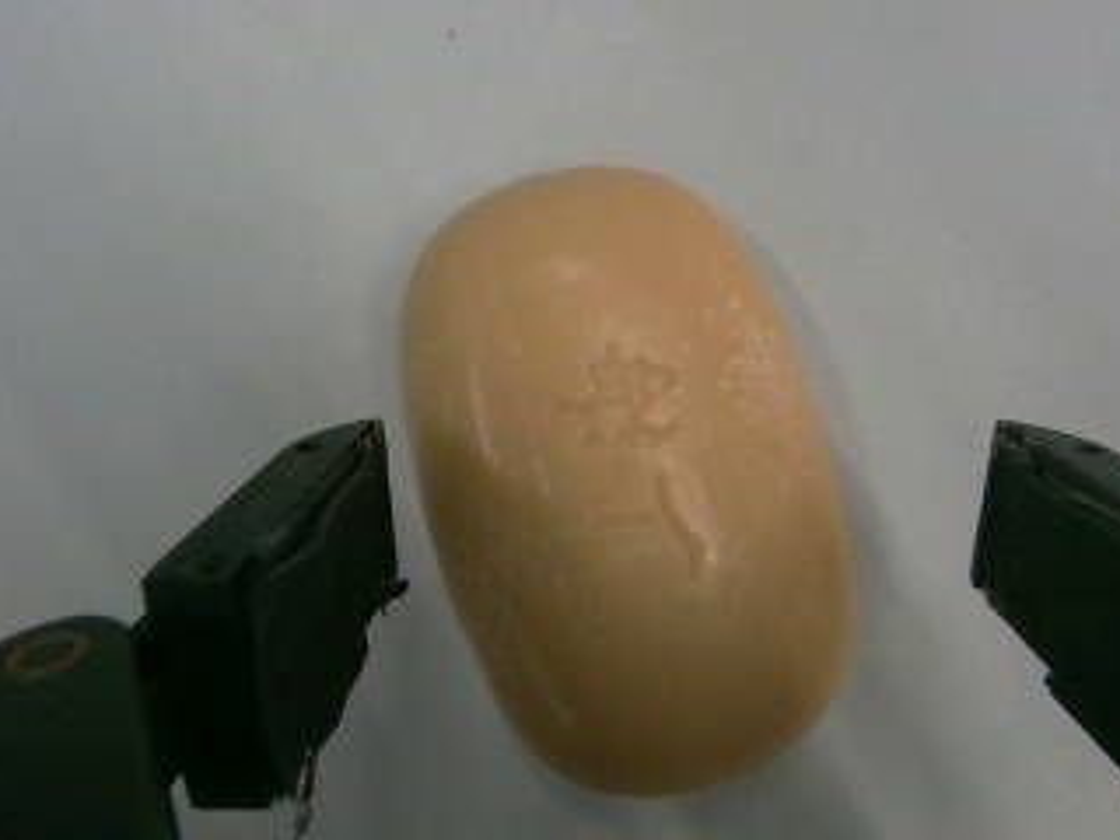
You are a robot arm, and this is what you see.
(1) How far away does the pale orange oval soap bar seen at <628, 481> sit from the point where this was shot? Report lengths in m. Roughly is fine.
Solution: It's 0.10m away.
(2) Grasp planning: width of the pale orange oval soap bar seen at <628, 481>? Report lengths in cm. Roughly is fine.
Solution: I'd say 6cm.
